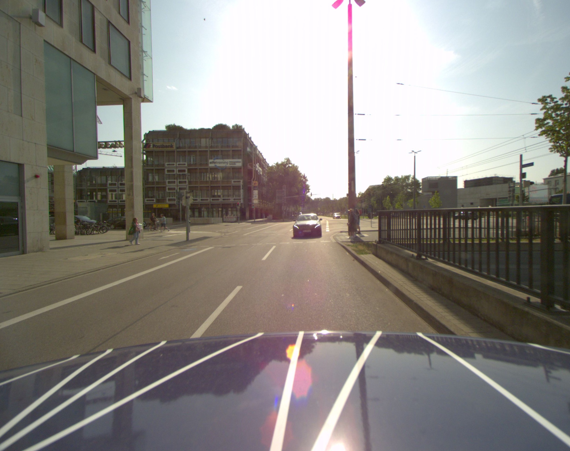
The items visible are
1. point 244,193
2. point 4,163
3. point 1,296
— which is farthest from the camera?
point 244,193

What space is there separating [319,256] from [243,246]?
507 centimetres

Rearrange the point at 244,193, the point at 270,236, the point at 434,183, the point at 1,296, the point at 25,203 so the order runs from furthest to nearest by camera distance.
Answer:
the point at 434,183 > the point at 244,193 > the point at 270,236 > the point at 25,203 > the point at 1,296

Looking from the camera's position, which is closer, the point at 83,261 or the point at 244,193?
the point at 83,261

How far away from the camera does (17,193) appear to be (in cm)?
968

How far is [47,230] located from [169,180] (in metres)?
47.3

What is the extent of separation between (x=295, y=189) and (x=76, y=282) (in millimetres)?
54207

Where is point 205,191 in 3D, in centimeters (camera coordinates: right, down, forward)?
(-1810, -784, 5456)

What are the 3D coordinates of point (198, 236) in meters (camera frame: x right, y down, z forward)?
(-6.57, 0.85, 18.45)

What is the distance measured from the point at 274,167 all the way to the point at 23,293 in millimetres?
56275

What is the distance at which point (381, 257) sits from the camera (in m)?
6.22

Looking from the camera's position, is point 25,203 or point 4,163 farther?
point 25,203

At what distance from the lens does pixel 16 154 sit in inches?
376

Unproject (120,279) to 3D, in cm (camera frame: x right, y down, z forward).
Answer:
(-464, 152, 701)

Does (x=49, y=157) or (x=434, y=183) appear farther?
(x=434, y=183)

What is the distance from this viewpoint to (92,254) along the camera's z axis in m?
10.7

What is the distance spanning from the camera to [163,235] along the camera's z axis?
20.2m

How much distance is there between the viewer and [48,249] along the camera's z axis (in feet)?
35.3

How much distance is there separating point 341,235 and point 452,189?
256ft

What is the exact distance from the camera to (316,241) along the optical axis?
1260 centimetres

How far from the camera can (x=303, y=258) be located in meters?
8.47

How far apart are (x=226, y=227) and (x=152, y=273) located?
67.4 ft

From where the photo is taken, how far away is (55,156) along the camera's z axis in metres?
11.3
